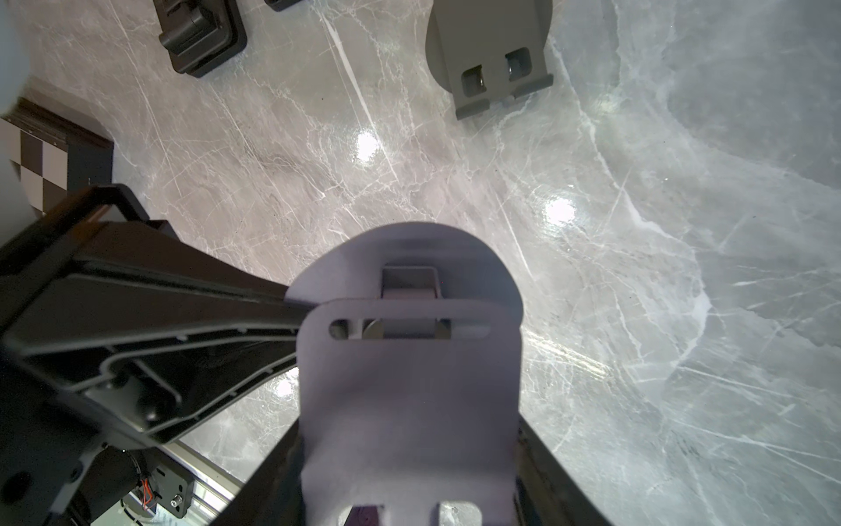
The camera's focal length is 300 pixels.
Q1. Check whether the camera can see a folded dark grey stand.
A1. yes

